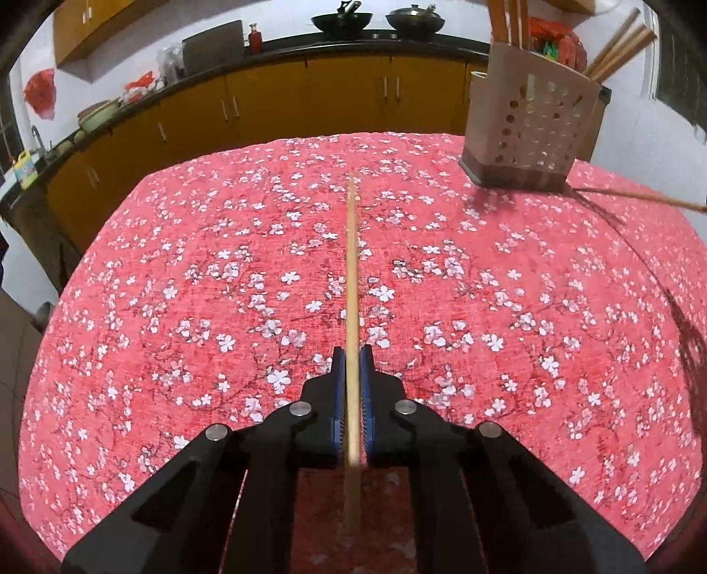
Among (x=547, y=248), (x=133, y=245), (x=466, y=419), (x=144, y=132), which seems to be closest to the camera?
(x=466, y=419)

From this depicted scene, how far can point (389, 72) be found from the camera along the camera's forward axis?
955 millimetres

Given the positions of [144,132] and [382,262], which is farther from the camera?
[144,132]

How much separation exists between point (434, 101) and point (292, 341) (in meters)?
1.398

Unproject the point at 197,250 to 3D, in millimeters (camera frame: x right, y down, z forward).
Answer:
(-121, -28, 187)

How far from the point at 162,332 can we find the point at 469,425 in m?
0.182

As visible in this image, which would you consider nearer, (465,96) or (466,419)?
(466,419)

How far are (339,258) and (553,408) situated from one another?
157mm

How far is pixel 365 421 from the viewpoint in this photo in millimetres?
76

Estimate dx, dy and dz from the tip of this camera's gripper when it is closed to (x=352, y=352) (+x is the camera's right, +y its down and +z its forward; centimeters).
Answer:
(0.0, -0.7, -1.8)

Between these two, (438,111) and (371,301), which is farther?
(438,111)

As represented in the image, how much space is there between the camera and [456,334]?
0.136 metres

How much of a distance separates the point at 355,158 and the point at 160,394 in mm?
271

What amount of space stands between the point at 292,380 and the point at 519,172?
0.270 meters

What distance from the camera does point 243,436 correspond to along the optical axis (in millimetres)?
68

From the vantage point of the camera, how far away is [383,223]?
19.6 centimetres

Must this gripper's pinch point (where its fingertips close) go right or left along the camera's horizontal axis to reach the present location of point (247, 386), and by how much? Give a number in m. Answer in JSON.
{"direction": "left", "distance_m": 0.052}

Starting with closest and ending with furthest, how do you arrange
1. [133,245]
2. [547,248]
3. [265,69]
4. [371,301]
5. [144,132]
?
[371,301], [547,248], [133,245], [265,69], [144,132]

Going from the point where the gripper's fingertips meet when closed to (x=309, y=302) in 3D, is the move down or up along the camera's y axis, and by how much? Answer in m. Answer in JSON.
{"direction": "up", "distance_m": 0.026}

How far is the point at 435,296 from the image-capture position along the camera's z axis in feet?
0.498

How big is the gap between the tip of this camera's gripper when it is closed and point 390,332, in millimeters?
24

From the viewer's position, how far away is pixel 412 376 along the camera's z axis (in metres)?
0.123

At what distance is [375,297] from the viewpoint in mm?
153

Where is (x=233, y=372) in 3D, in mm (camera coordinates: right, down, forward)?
(-61, 44, 126)

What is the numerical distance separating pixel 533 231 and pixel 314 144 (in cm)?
25.7

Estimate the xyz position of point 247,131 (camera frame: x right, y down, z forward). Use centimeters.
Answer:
(-51.5, -76.0, 110.6)

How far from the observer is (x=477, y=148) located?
0.712 ft
